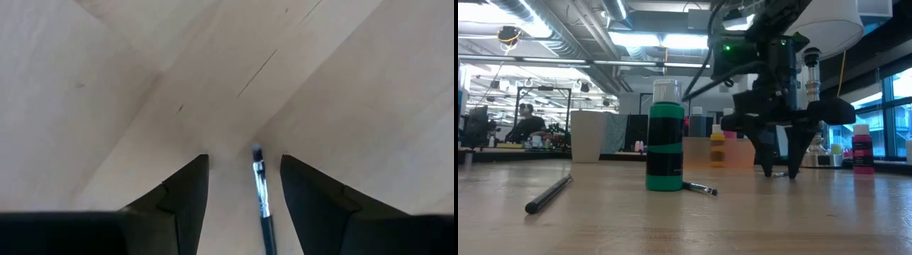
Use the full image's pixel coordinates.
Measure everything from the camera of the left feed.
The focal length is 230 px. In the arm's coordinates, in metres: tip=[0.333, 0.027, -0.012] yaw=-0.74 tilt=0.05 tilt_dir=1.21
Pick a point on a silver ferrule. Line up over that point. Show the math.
Silver ferrule: pixel (262, 191)
Where the gripper would land: (248, 164)
Error right in the picture ~ 0.007 m
Error up in the picture ~ -0.015 m
Picture right, in the arm's axes = (cos(yaw), sin(yaw)) = (cos(-0.74), sin(-0.74)) = (0.738, -0.674)
Picture up, in the arm's axes = (-sin(yaw), cos(yaw)) = (0.674, 0.738)
Move = error right * picture right + error up * picture up = 0.007 * (0.738, -0.674) + (-0.015) * (0.674, 0.738) = (-0.005, -0.016) m
New position = tip + move = (0.333, 0.027) + (-0.005, -0.016) = (0.328, 0.011) m
Distance to move = sqrt((-0.005)**2 + (-0.016)**2) = 0.017 m
Lined up already (within 0.02 m)? 0.017 < 0.02, so yes
